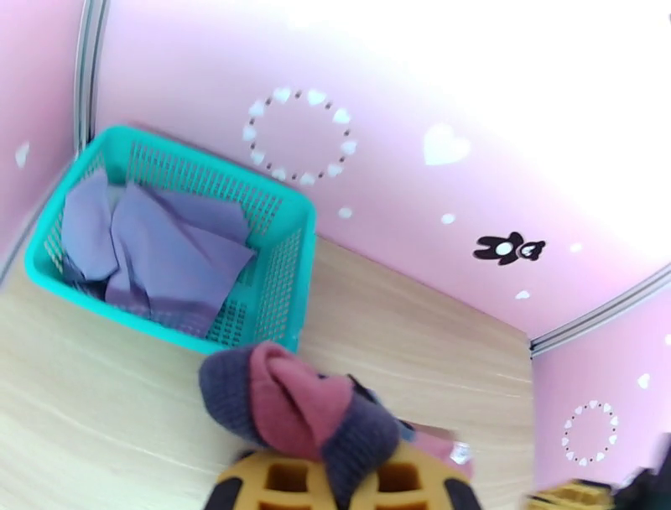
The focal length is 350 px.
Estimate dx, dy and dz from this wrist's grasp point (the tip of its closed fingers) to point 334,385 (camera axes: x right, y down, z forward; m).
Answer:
(-0.003, -0.022, -0.018)

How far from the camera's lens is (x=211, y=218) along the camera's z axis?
0.485m

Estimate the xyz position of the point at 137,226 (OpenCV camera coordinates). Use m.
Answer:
(-0.259, -0.047, 0.397)

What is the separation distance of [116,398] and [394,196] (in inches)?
19.78

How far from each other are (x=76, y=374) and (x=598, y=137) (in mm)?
791

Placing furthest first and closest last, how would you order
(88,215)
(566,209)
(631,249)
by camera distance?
1. (631,249)
2. (566,209)
3. (88,215)

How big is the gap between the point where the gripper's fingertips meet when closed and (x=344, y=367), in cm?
45.7

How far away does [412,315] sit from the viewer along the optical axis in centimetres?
65.8

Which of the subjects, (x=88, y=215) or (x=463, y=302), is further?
(x=463, y=302)

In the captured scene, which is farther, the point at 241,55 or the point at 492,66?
the point at 241,55

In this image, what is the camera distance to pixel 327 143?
49.0 cm

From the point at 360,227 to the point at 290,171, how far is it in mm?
161

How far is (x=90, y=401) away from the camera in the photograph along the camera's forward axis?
0.320m

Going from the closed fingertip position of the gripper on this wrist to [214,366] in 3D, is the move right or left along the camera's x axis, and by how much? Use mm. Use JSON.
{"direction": "left", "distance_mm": 31}

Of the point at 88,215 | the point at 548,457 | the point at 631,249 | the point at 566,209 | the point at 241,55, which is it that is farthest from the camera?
the point at 548,457

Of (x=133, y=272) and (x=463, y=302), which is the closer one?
(x=133, y=272)

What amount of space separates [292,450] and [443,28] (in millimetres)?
430

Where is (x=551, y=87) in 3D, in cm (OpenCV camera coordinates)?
(28.1, -23.2, 35.4)

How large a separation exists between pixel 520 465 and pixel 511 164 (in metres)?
0.651

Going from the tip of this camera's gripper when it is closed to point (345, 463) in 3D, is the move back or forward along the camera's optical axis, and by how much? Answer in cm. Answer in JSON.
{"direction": "back", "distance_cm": 2.9}

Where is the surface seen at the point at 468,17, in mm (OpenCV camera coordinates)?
(150, -286, 309)

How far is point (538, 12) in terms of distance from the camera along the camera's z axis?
0.276m

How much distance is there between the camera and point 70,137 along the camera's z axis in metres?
0.439

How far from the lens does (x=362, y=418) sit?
6.7 cm

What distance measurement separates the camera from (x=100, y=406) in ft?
1.065

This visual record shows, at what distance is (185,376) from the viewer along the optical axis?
1.334 ft

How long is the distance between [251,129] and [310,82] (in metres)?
0.120
